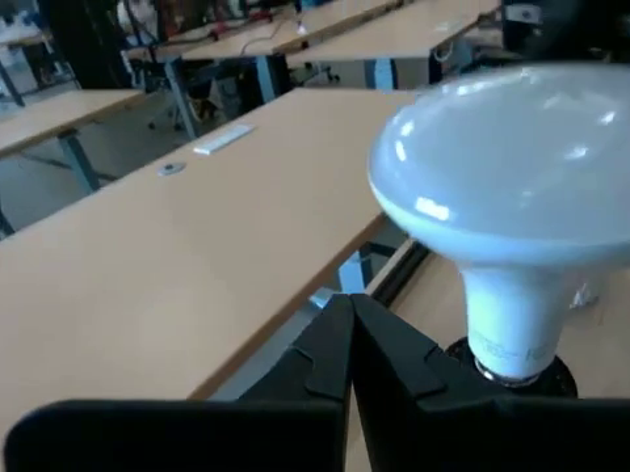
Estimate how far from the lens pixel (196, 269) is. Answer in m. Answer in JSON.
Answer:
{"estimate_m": 0.70}
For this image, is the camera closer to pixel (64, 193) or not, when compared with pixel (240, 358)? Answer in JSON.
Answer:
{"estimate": false}
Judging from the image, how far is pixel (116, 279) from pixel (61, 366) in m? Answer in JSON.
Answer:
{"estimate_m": 0.19}
